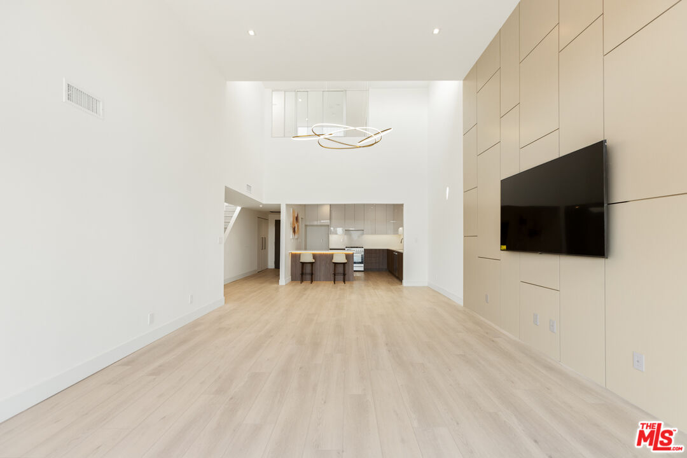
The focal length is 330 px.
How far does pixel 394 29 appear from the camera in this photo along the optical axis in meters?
4.28

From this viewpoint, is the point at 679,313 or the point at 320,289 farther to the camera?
the point at 320,289

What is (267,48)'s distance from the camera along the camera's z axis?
4.75 m

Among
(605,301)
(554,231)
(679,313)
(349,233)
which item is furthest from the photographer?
(349,233)

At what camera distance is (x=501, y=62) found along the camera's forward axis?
431 cm

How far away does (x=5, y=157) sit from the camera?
6.86ft

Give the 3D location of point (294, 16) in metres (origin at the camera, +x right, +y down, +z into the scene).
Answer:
(-0.60, -2.61, 4.04)

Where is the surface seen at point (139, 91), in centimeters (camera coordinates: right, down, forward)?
(-216, -146, 349)

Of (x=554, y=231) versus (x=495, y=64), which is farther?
(x=495, y=64)

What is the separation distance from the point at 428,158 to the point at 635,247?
265 inches

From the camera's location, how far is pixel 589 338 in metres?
2.68

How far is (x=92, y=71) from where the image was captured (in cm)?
285

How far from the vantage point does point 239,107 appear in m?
6.81

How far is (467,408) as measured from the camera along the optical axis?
7.44 feet

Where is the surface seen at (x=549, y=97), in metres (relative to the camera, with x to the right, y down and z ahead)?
(2.04, -1.30, 3.26)

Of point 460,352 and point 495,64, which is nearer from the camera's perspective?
point 460,352

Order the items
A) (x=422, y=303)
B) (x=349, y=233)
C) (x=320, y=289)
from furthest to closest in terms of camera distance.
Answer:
(x=349, y=233) → (x=320, y=289) → (x=422, y=303)

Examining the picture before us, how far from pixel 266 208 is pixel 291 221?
5.00 feet

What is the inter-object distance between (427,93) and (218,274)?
22.8ft

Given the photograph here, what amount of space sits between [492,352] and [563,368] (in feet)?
2.06

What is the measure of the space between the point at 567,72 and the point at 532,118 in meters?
0.64

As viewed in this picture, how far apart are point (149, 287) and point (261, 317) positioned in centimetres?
177

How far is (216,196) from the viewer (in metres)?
5.58
